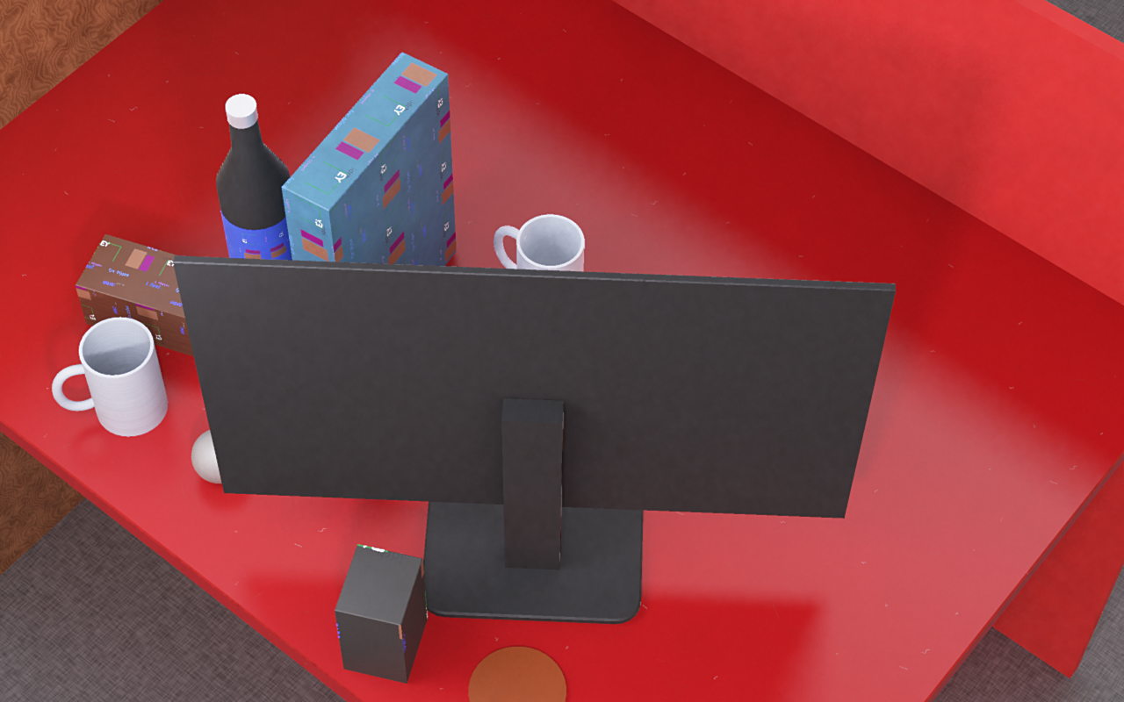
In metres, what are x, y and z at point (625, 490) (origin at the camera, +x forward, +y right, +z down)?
(2.150, 0.062, 0.135)

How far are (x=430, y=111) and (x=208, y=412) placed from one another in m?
0.394

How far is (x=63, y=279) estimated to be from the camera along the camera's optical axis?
8.016 feet

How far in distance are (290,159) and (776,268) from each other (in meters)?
0.569

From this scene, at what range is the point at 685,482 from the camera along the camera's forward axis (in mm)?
2134

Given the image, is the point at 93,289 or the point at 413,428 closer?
the point at 413,428

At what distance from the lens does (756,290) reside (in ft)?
6.156

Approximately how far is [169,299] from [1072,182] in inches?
37.90

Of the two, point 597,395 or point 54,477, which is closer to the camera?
point 597,395

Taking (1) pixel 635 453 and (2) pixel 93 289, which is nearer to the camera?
(1) pixel 635 453

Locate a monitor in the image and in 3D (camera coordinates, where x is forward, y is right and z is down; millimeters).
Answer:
(534, 408), at (2018, -25, 52)

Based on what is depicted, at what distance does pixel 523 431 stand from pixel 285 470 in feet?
0.874

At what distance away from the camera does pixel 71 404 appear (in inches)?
90.77

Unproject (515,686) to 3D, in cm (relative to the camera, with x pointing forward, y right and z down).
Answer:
(216.3, -4.6, 32.7)

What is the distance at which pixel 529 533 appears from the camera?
2173 millimetres

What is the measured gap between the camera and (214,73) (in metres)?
2.618

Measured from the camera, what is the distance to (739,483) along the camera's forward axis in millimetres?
2131

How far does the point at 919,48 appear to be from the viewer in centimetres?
238.0
